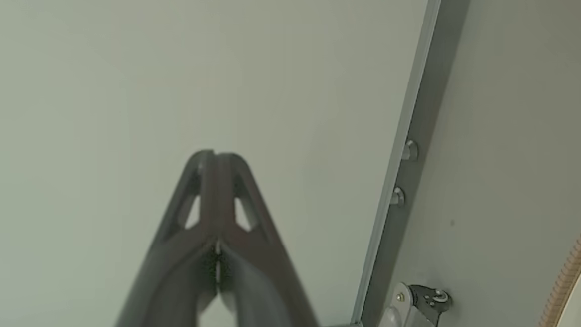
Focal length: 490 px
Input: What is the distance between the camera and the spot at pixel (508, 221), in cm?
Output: It's 72.7cm away.
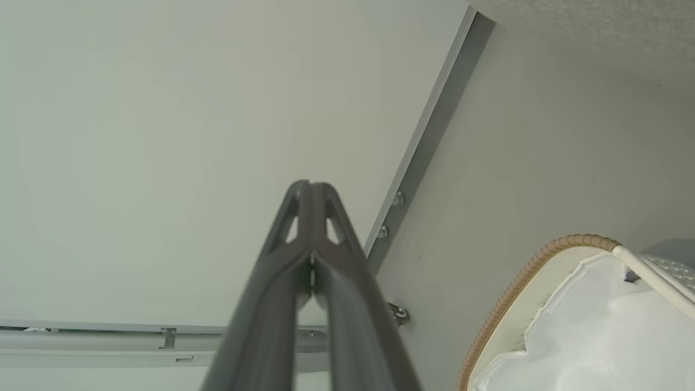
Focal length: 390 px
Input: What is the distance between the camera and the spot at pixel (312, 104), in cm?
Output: It's 70.4cm away.
